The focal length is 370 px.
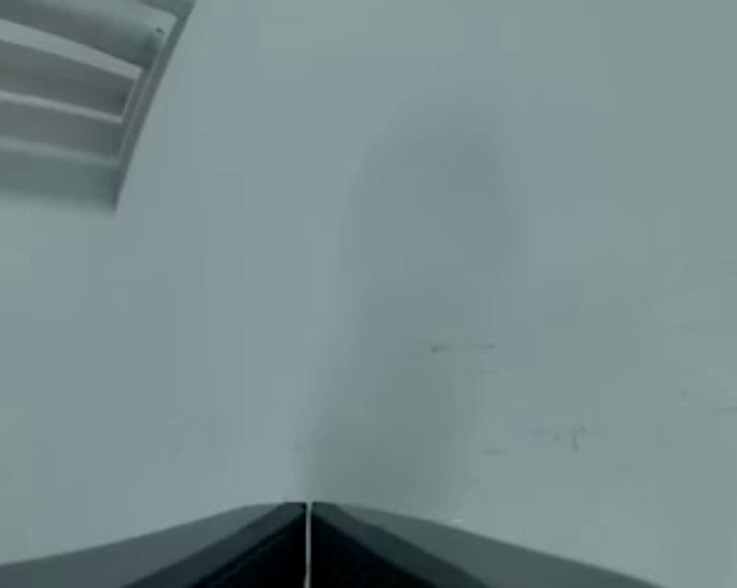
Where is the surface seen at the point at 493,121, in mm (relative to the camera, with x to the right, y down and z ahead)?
(120, -162, 334)

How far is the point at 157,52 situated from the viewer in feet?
2.46

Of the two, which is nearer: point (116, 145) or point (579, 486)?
point (579, 486)

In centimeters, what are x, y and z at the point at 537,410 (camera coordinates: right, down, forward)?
(14.7, 9.7, 30.1)

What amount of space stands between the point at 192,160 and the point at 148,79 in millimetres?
409

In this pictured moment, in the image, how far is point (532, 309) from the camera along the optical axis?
0.31 m

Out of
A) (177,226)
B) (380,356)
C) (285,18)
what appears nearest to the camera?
(380,356)

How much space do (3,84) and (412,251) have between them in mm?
1112

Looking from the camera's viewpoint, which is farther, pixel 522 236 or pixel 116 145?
pixel 116 145

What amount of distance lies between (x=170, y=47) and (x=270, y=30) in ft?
1.33

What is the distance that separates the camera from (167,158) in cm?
67.1

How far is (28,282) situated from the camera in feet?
2.10

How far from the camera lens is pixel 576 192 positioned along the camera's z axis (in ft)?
0.96

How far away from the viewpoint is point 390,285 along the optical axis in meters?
0.39

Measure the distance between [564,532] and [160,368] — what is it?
69.4 cm

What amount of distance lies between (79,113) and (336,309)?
98.0cm

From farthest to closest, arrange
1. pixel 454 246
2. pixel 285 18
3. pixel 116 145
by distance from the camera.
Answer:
pixel 116 145 → pixel 285 18 → pixel 454 246

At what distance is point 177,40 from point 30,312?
2.375ft

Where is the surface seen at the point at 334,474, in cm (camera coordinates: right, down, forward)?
(-3.7, 21.7, 41.5)

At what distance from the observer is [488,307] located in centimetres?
33.2

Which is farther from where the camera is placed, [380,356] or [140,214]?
[140,214]

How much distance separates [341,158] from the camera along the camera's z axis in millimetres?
430

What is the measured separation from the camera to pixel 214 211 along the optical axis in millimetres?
563
